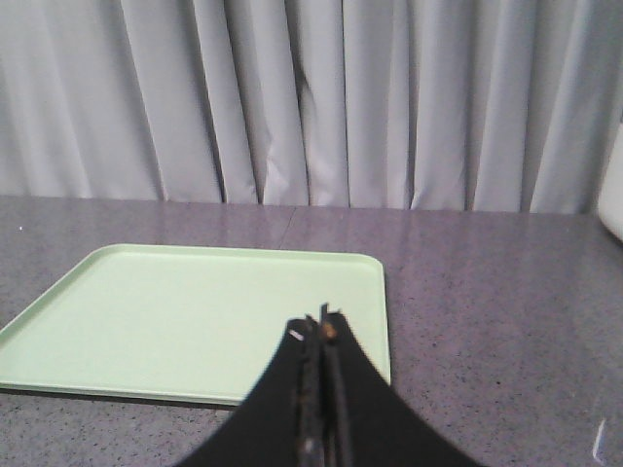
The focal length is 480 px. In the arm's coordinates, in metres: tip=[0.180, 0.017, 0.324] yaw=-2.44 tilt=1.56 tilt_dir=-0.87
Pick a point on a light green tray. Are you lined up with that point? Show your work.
Light green tray: pixel (196, 315)
Spot straight below the gripper: below the image
Gap right in the image ≈ -0.133 m
Gap up in the image ≈ 0.339 m
Image right, in the arm's axes = (cos(yaw), sin(yaw)) = (cos(-2.44), sin(-2.44)) = (-0.764, -0.645)
Image up, in the arm's axes = (-sin(yaw), cos(yaw)) = (0.645, -0.764)
Move = gap right × image right + gap up × image up = -0.133 × (-0.764, -0.645) + 0.339 × (0.645, -0.764) = (0.320, -0.173) m
Target = tip + move = (0.180, 0.017) + (0.320, -0.173) = (0.500, -0.156) m
Distance to move = √(0.320² + (-0.173)²) = 0.364 m
Lined up (within 0.02 m)? 0.364 ≥ 0.02, so no
